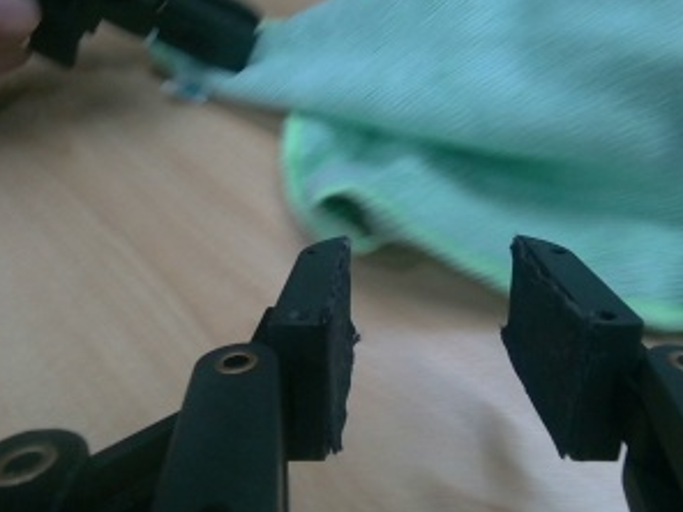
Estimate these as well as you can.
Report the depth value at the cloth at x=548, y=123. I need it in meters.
0.159 m
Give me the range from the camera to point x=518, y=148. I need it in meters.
0.164 m
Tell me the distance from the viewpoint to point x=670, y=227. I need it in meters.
0.149 m
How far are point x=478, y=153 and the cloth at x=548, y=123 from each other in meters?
0.025 m
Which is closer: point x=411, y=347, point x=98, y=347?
point x=411, y=347
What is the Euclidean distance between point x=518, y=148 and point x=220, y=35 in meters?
0.138 m
